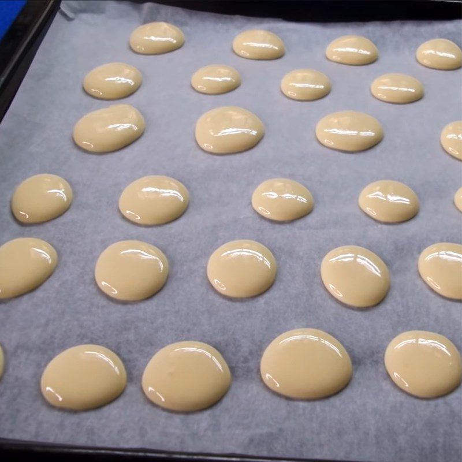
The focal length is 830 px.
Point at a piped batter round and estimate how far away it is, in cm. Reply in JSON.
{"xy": [306, 364], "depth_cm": 40.0}
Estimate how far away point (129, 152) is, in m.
0.51
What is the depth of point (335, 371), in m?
0.40
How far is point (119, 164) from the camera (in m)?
0.51
